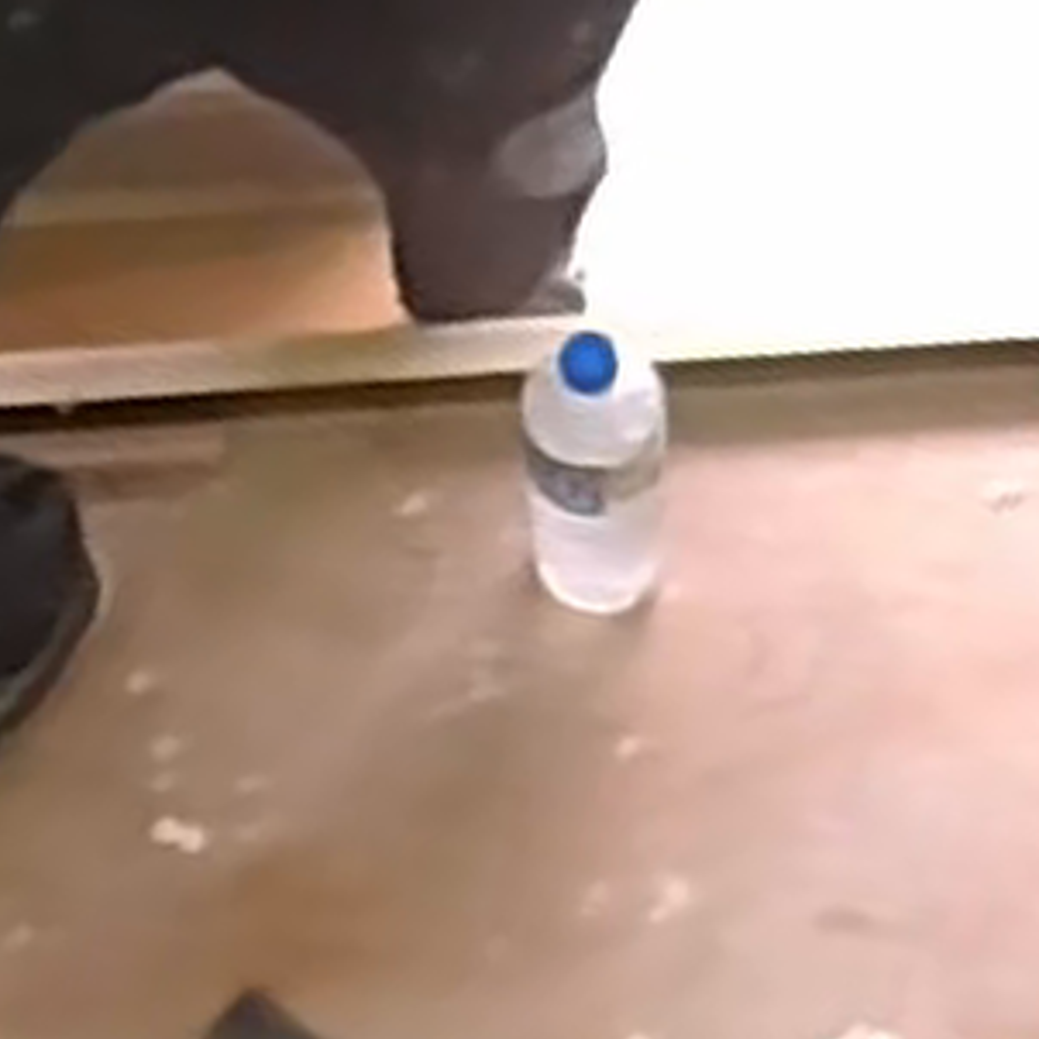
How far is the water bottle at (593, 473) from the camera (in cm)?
156.6
